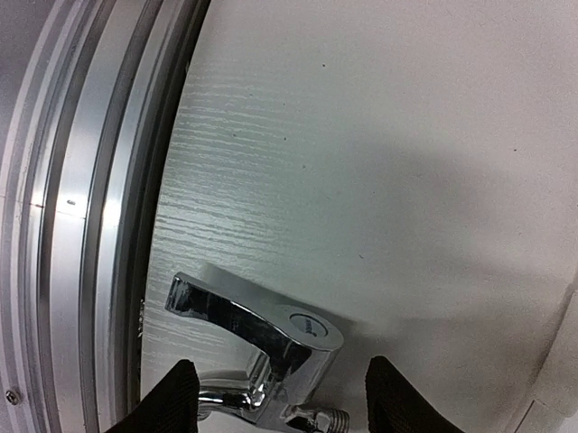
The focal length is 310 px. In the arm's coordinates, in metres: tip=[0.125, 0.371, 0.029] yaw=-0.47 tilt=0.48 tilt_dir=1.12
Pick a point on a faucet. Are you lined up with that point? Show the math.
Faucet: pixel (298, 343)
Going straight down, the gripper lands at: (289, 367)
Error right in the picture ≈ 0.004 m
Error up in the picture ≈ 0.010 m
Picture right, in the arm's axes = (cos(yaw), sin(yaw)) = (cos(-0.47), sin(-0.47)) = (0.892, -0.453)
Picture up, in the arm's axes = (-sin(yaw), cos(yaw)) = (0.453, 0.892)
Move = error right × picture right + error up × picture up = 0.004 × (0.892, -0.453) + 0.010 × (0.453, 0.892) = (0.008, 0.007) m
Goal = tip + move = (0.125, 0.371) + (0.008, 0.007) = (0.133, 0.378) m
Distance to move = √(0.008² + 0.007²) = 0.011 m
Lined up (within 0.02 m)? 0.011 < 0.02, so yes
